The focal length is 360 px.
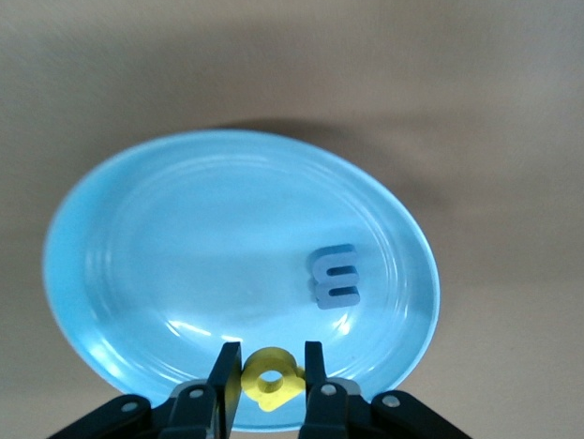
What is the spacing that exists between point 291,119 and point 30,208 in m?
0.143

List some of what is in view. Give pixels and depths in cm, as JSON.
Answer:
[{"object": "blue plate", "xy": [133, 267], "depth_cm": 19.5}, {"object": "yellow letter", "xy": [271, 378], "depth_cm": 15.3}]

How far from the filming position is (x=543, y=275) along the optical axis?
198mm

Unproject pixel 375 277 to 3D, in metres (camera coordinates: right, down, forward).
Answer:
(0.044, 0.031, 0.193)

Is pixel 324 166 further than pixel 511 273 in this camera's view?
No

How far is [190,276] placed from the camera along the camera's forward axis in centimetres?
19.8

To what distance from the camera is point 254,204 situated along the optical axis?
6.90 inches

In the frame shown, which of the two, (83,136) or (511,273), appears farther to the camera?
(511,273)

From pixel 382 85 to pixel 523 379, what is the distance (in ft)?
0.719

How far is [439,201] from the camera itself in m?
0.178

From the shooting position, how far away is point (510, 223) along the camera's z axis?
0.601 feet

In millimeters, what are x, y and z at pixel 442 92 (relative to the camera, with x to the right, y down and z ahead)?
(64, -54, 154)

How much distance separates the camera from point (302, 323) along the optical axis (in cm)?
21.1

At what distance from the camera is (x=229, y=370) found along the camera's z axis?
13.5cm

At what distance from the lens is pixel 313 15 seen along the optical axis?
0.142 metres

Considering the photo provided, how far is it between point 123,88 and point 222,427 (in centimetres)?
14.1

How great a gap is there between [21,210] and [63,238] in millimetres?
41

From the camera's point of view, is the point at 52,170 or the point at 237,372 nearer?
the point at 237,372
